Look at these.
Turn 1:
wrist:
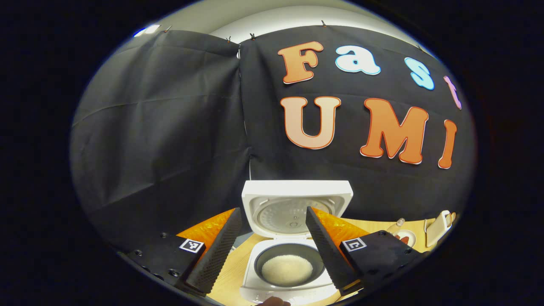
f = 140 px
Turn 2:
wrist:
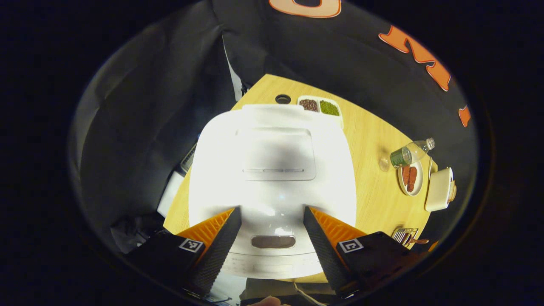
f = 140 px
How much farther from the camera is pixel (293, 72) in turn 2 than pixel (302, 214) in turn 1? 28.2cm
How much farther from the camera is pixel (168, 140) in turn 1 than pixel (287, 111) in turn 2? 26.1cm
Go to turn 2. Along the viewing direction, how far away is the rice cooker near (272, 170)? Around 17.3cm
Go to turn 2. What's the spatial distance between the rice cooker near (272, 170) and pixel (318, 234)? Around 10.3cm
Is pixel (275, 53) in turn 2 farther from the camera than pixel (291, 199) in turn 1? Yep
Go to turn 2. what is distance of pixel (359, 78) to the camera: Around 36.2cm
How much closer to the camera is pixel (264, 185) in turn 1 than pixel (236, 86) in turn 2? 66.6cm
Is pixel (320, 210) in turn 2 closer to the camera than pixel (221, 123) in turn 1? Yep
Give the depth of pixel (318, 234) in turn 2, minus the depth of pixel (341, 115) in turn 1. -44.3cm
